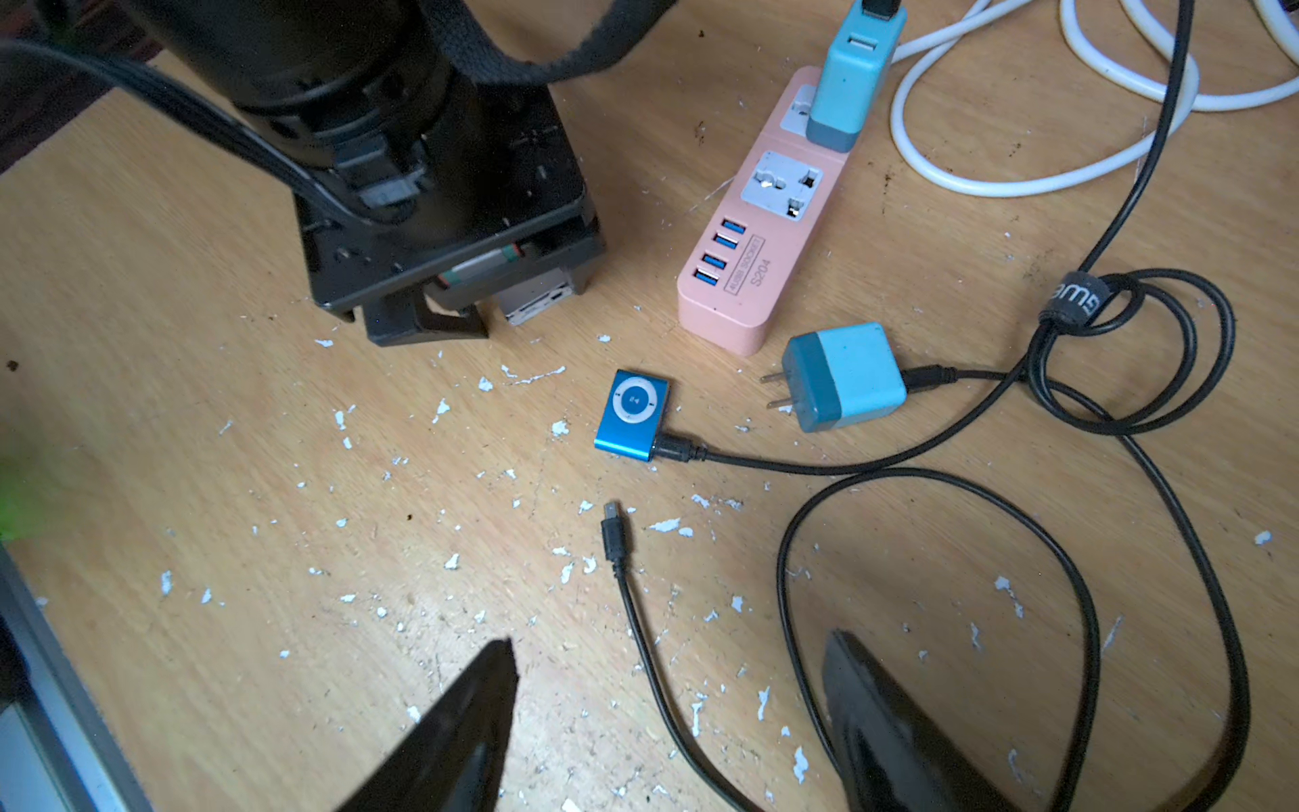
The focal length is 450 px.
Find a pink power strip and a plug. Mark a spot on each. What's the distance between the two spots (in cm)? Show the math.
Pink power strip: at (733, 280), depth ≈ 22.3 cm
Plug: at (841, 373), depth ≈ 20.7 cm
Difference across the image ≈ 6.4 cm
Depth difference = 22.3 − 20.7 = 1.6 cm
Distance = √(difference across the image² + depth difference²) = √(6.4² + 1.6²) = 6.6 cm
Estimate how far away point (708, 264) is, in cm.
22.6
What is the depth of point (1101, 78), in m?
0.275
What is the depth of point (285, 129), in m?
0.109
